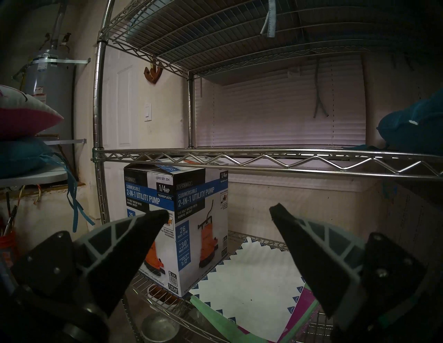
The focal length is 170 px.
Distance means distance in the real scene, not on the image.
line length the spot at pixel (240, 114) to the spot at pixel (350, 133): 499 millimetres.
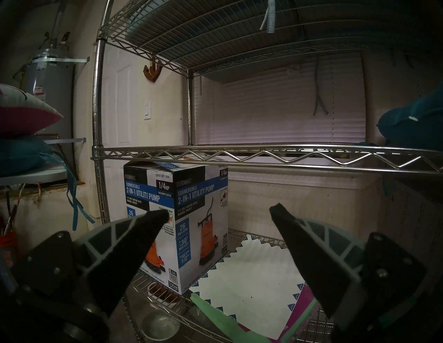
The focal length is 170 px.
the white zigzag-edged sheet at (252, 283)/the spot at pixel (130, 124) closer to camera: The white zigzag-edged sheet at (252, 283).
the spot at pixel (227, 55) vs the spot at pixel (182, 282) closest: The spot at pixel (182, 282).
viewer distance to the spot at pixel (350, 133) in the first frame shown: 607 millimetres.
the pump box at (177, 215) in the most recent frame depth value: 366 millimetres.
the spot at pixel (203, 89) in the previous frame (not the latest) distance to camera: 952 millimetres.
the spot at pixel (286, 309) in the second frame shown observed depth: 306 millimetres.
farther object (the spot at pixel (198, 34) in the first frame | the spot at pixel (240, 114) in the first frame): The spot at pixel (240, 114) in the first frame.
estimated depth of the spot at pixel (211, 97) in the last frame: 931 millimetres.
